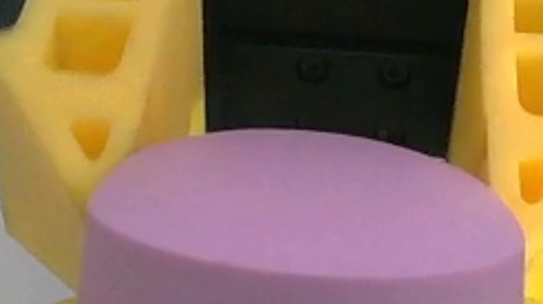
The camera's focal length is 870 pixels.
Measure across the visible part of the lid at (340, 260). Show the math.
Real size ~ 3.6 cm
Edge pixels: (87, 236), (522, 278)
Apparent size = sqrt((522 - 87)**2 + (278 - 236)**2) = 437 px
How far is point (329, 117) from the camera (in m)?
0.169
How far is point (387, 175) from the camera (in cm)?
8.6
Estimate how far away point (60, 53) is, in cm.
11.7
